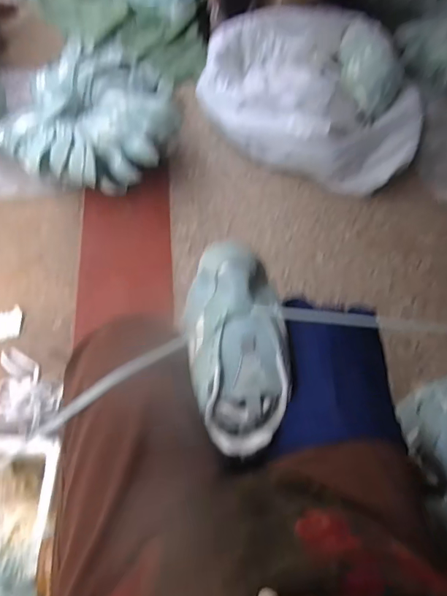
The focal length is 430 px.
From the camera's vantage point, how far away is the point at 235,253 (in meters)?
0.513

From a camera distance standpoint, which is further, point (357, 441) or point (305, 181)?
point (305, 181)

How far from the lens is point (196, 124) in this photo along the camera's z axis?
1.249 m

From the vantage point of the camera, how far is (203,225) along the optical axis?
3.550 feet

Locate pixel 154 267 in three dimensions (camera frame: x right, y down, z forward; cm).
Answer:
(-16.5, -7.3, 102.0)

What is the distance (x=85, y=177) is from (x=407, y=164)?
85.0cm

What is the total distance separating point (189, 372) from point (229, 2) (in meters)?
1.317

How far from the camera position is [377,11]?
151.6cm

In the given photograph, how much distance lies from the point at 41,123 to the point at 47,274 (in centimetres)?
36.2

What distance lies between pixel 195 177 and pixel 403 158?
56.6cm

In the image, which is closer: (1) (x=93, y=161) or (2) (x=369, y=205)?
(1) (x=93, y=161)

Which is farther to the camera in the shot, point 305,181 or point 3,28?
point 3,28

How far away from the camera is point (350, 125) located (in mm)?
1099

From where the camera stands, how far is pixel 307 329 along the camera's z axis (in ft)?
1.679

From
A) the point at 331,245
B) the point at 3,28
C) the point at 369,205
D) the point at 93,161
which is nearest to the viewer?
the point at 93,161

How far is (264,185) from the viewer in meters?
1.151

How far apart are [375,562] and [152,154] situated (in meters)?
0.913

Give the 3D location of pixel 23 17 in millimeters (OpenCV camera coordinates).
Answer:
(-676, -952, 1423)

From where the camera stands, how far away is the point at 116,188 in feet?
3.426

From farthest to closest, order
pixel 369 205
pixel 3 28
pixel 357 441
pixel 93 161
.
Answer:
pixel 3 28 → pixel 369 205 → pixel 93 161 → pixel 357 441

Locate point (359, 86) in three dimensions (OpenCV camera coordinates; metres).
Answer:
(0.350, -0.543, 1.088)

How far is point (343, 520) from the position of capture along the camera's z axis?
383mm

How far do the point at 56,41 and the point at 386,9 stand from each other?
1.143 meters
